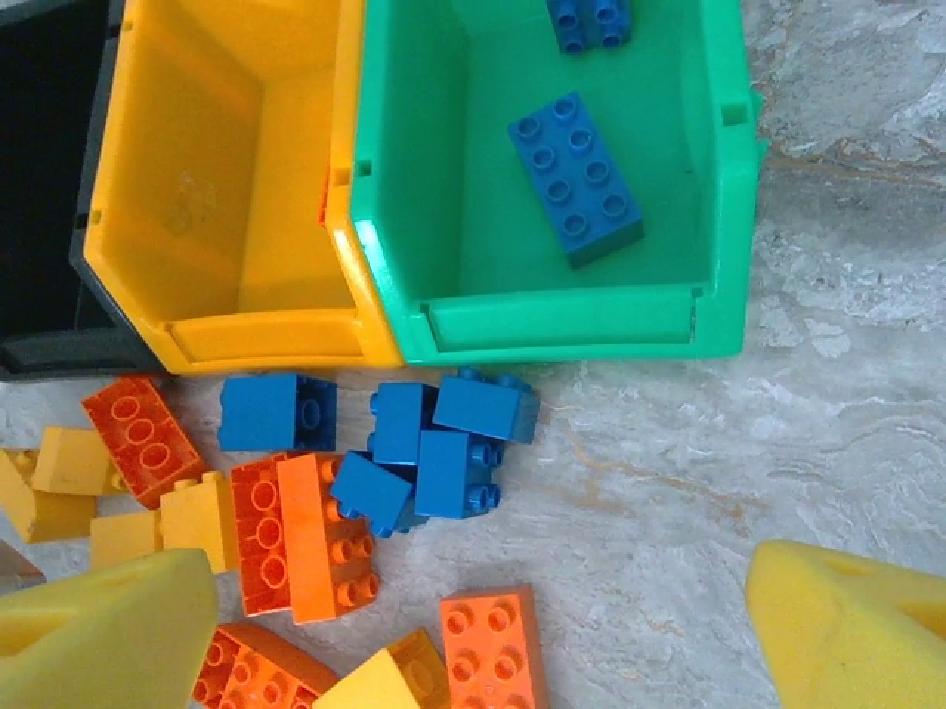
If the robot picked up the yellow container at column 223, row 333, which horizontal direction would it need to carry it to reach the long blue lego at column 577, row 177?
right
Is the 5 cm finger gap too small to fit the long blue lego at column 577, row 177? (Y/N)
N
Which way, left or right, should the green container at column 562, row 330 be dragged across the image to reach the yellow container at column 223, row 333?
left
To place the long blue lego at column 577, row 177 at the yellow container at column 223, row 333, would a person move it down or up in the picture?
down
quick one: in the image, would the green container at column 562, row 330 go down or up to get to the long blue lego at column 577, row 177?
up
